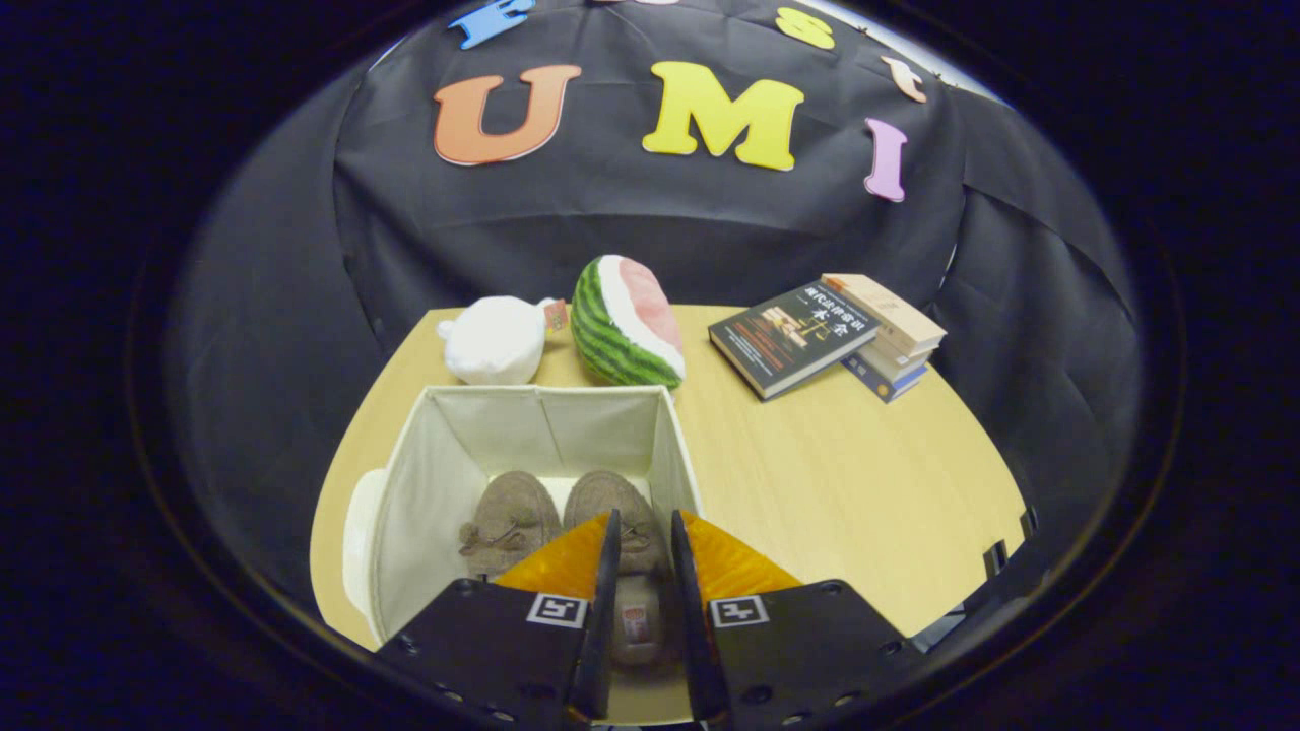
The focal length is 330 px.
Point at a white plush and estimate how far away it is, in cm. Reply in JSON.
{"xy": [495, 340], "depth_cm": 36.9}
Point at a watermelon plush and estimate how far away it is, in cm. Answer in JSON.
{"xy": [625, 323], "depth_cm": 38.8}
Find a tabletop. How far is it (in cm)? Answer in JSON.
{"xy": [842, 476], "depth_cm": 36.2}
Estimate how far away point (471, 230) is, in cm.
55.7
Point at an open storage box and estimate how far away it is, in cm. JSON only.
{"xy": [426, 476], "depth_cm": 19.0}
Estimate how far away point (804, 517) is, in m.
0.316
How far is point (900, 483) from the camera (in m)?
0.341
